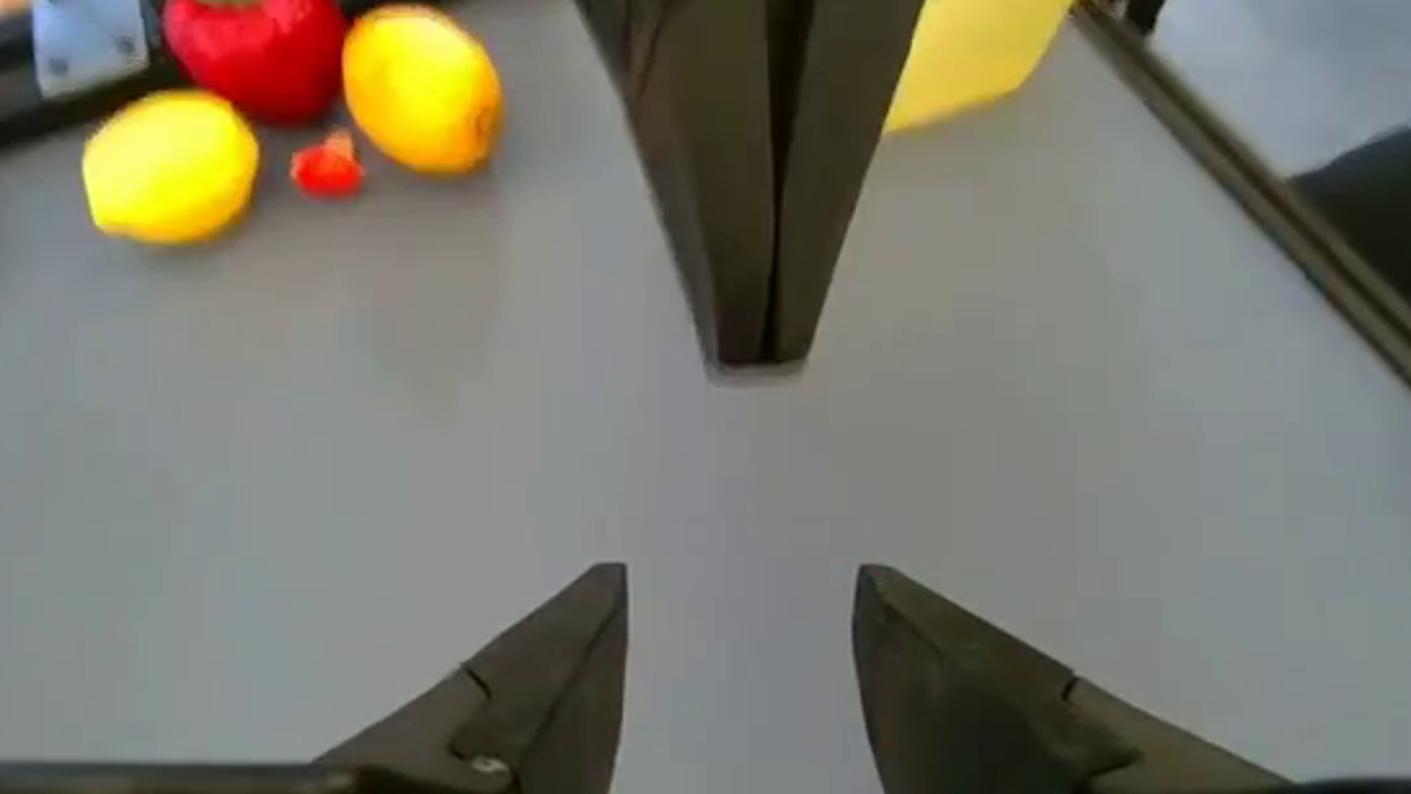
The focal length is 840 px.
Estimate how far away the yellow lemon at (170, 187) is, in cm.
32.4
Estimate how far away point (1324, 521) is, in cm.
27.5
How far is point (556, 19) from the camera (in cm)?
40.0
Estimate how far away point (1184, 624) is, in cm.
26.3
